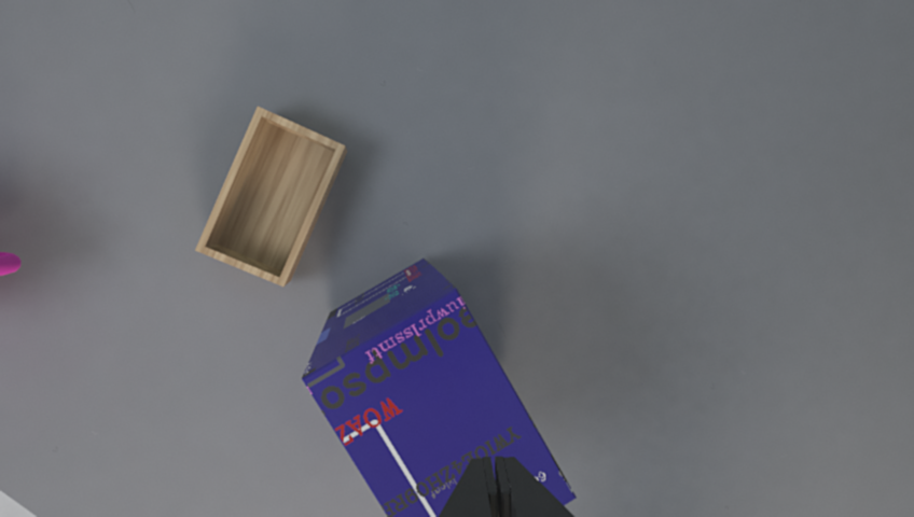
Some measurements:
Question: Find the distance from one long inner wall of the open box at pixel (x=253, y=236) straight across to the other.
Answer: 0.045 meters

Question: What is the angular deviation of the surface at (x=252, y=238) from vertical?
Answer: 90°

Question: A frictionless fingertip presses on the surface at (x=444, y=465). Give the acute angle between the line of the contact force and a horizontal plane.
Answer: 90°

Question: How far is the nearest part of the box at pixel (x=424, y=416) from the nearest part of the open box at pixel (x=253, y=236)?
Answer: 0.031 meters

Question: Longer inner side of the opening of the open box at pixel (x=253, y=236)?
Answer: 0.080 meters

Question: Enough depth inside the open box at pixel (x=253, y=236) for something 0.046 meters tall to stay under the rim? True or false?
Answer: False

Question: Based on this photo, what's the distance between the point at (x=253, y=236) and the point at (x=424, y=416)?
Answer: 0.196 meters

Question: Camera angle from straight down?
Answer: 8°

